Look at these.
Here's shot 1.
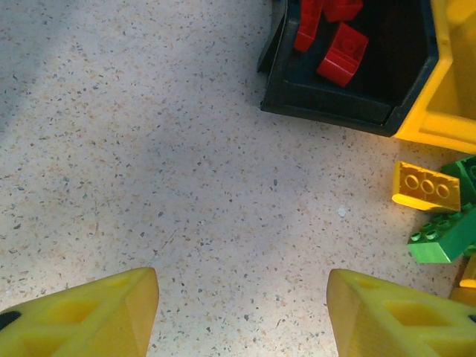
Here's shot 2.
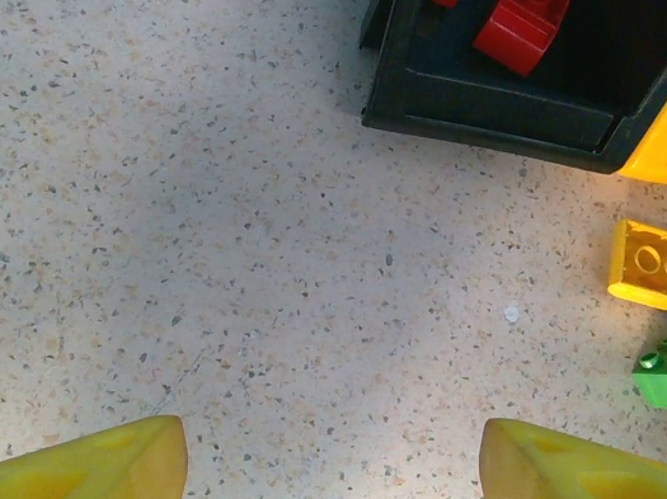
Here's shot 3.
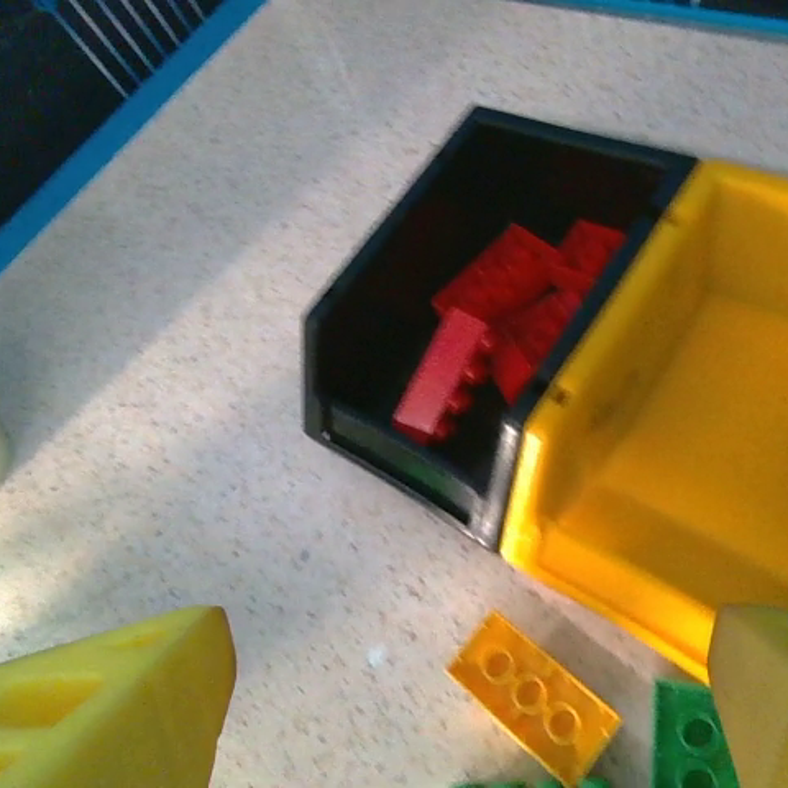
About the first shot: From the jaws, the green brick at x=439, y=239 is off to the right as seen in the photo.
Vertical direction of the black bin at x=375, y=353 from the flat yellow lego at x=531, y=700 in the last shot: up
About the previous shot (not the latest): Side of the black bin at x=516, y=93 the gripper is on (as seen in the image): left
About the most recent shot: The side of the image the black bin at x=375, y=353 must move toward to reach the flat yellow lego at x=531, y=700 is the right.
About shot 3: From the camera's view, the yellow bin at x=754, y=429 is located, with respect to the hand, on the right.
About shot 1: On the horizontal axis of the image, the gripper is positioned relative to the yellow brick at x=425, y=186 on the left.
